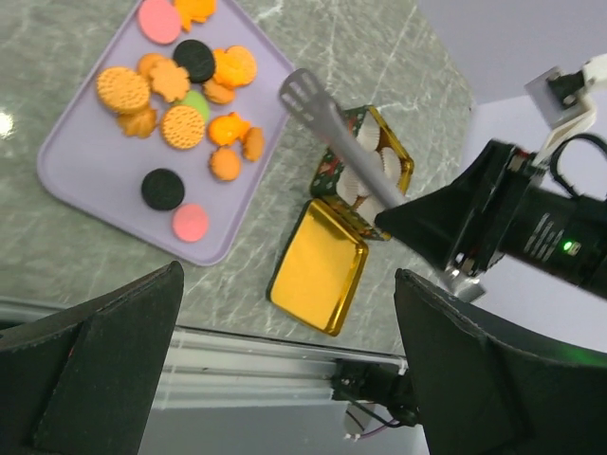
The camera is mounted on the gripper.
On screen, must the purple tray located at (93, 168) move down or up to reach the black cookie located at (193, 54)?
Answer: Up
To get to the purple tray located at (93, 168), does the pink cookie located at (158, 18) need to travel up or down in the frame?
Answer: Down
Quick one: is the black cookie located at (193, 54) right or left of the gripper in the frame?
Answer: Left
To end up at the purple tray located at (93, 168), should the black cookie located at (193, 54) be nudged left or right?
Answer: Left
